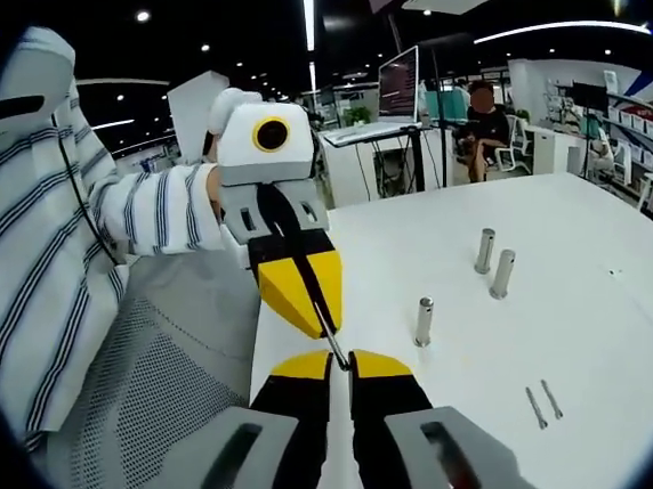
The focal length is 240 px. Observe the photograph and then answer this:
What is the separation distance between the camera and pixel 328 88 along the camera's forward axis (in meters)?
4.401

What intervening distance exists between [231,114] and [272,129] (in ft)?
0.129

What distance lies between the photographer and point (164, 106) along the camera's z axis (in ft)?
11.557

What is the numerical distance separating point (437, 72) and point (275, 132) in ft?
6.037

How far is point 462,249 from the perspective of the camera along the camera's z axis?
14.07 inches

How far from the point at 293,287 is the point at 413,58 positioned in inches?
27.40

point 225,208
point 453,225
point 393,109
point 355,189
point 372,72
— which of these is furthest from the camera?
point 372,72

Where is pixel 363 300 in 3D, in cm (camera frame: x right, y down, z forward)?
(4.9, 7.4, 31.0)

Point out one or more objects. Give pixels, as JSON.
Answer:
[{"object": "pin", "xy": [335, 344]}]

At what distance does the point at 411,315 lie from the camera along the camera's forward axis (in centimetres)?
27.0

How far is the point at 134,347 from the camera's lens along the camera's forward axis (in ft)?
0.587

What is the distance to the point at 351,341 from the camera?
0.842ft

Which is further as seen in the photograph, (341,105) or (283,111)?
(341,105)

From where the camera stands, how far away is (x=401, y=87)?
604mm

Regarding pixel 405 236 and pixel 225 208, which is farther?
pixel 405 236

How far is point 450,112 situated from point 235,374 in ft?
6.309

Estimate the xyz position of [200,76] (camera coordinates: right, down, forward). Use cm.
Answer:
(-216.9, -288.2, 298.6)

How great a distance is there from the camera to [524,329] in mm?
196
